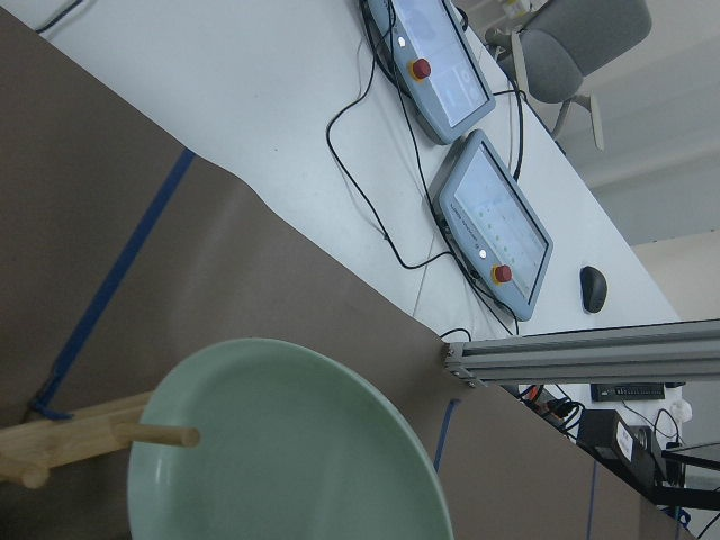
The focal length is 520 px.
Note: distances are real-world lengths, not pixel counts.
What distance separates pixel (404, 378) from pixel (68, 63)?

41.6 cm.

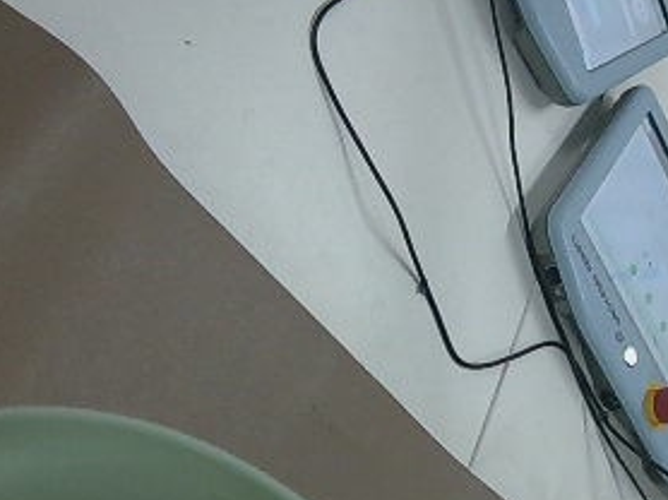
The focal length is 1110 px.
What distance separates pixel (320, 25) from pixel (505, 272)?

20.8 cm.

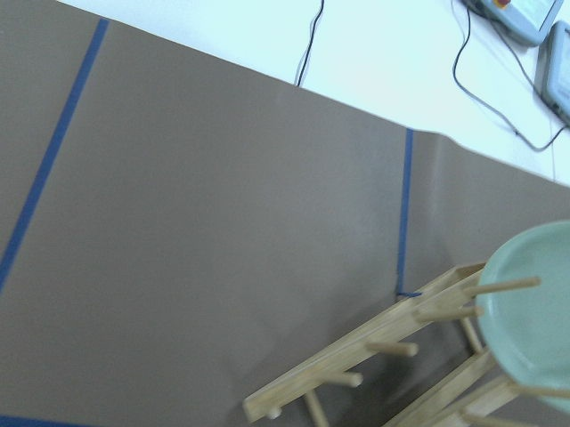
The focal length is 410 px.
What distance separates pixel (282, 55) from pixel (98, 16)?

25.5 cm.

